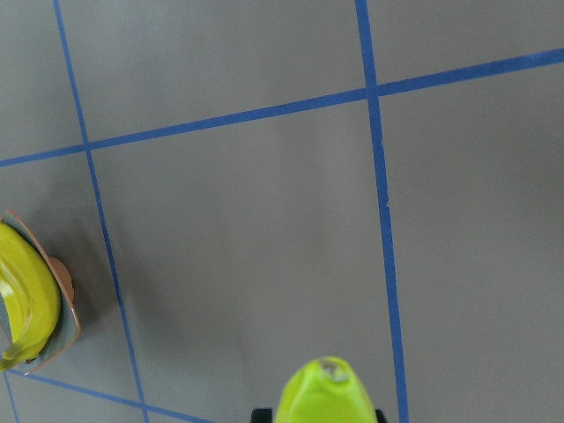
(1) How much distance separates the camera from the spot at (259, 354) (millimetres)? Tell me briefly.
Solution: 493 millimetres from the camera.
(2) Quick one: depth of the spot at (174, 246) (millimetres)? Tell me briefly.
Solution: Roughly 523 millimetres from the viewpoint.
(3) Please determine whether the spot at (40, 211) is closer to the camera than the spot at (315, 141). Yes or no?
Solution: No
(4) I need the actual distance from the spot at (315, 141) to the spot at (40, 211), not the on-screen one. Answer in millimetres. Tell me briefly.
Solution: Around 486 millimetres, point to point.
(5) What's the depth to the spot at (535, 131) (millimetres)? Tell me briefly.
Solution: The depth is 314 millimetres.
